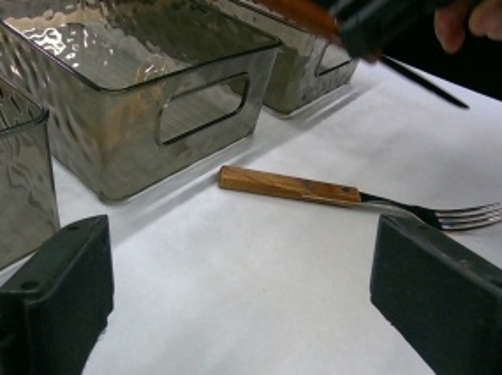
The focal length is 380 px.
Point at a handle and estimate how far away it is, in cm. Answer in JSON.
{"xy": [236, 180], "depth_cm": 25.8}
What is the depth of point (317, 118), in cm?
36.1
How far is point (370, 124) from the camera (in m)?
0.372
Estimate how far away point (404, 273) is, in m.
0.087
